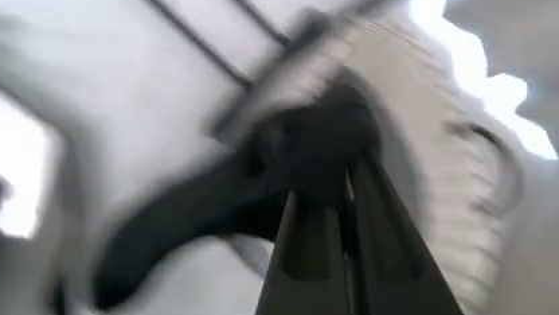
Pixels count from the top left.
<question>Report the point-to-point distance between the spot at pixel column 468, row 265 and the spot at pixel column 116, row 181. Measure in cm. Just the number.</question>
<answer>67.5</answer>
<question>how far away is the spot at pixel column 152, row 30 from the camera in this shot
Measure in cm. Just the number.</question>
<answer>90.9</answer>
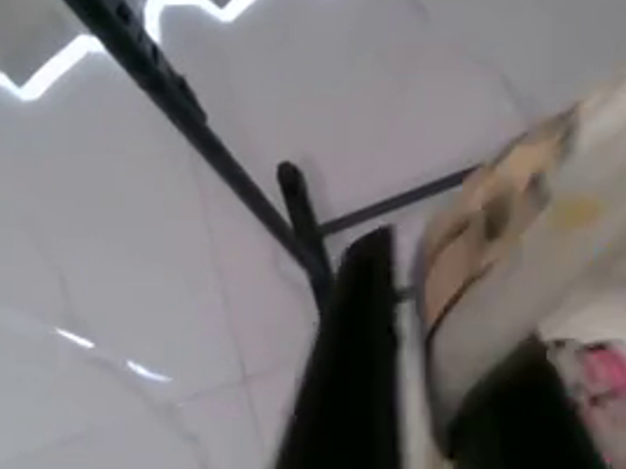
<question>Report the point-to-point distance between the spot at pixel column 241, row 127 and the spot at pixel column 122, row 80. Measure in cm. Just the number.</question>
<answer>23.0</answer>
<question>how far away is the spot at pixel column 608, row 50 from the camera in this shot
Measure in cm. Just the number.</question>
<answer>116.8</answer>
